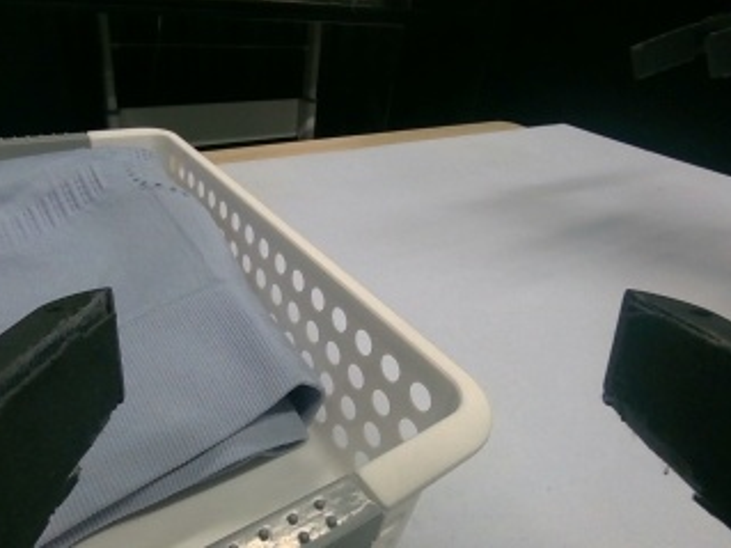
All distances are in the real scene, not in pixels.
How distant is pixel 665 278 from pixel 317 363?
301mm

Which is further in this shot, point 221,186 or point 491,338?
point 491,338

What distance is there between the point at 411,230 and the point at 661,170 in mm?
411

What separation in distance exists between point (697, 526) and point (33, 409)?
23.3cm

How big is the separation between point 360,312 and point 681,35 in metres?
0.348

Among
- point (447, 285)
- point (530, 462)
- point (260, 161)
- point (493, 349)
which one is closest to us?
point (530, 462)

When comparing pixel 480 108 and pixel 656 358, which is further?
pixel 480 108

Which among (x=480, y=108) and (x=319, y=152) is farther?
(x=480, y=108)

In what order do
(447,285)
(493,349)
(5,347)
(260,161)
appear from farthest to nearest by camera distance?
(260,161)
(447,285)
(493,349)
(5,347)

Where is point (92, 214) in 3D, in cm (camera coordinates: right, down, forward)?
(-12.1, -2.7, 20.8)

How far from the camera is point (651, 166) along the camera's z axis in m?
0.641

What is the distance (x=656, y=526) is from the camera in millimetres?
198

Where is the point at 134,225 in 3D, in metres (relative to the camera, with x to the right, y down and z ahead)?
(-0.103, -0.021, 0.210)

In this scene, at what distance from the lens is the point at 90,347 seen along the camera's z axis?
73 millimetres

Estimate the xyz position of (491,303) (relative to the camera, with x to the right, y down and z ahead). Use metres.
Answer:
(0.077, 0.018, 0.316)

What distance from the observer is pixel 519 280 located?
346 mm

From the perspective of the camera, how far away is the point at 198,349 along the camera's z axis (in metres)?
0.182

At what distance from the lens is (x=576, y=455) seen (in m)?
0.221

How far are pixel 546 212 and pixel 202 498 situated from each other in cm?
38.8

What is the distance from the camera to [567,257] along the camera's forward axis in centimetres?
38.7

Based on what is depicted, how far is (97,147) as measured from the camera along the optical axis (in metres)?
0.267

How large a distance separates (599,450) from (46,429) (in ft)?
0.738

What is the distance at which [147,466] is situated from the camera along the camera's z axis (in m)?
0.161
